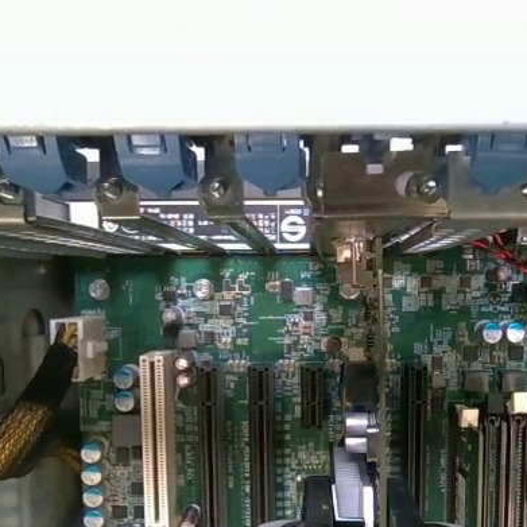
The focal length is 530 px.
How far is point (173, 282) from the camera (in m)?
0.213
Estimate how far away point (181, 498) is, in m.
0.217
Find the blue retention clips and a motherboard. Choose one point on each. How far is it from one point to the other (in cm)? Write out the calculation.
Blue retention clips: at (155, 162), depth: about 8.9 cm
Motherboard: at (518, 338), depth: about 20.7 cm
Difference across the image: about 11.1 cm
Depth difference = 20.7 - 8.9 = 11.8 cm
Total distance = sqrt(difference across the image^2 + depth difference^2) = sqrt(11.1^2 + 11.8^2) = 16.2 cm
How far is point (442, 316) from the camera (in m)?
0.215
